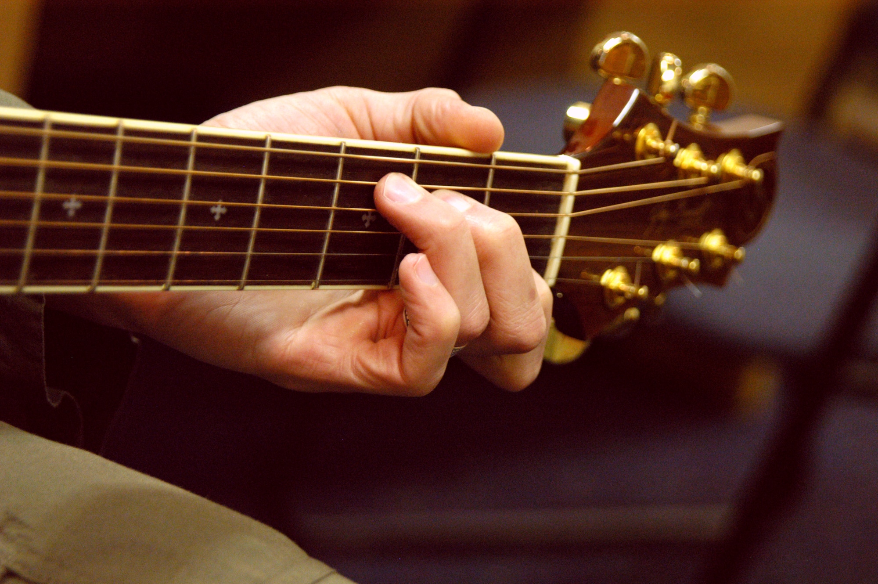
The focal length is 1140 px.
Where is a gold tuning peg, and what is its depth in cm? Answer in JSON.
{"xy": [620, 57], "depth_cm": 37.5}
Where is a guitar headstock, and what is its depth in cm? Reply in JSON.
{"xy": [656, 185], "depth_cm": 38.6}
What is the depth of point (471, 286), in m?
0.336
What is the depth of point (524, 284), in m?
0.348
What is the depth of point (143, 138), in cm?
28.0
